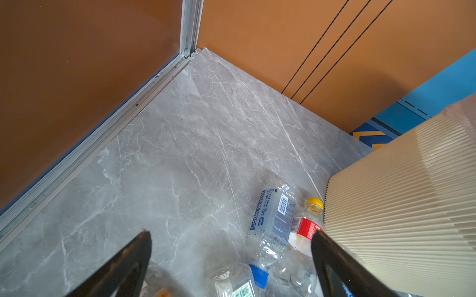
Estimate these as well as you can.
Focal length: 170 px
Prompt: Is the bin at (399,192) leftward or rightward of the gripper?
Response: right

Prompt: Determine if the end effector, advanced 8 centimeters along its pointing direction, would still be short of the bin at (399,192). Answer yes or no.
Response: yes

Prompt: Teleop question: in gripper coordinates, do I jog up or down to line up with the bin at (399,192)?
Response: down

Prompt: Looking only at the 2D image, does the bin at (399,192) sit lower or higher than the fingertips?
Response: higher

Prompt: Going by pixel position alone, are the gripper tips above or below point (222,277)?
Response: above

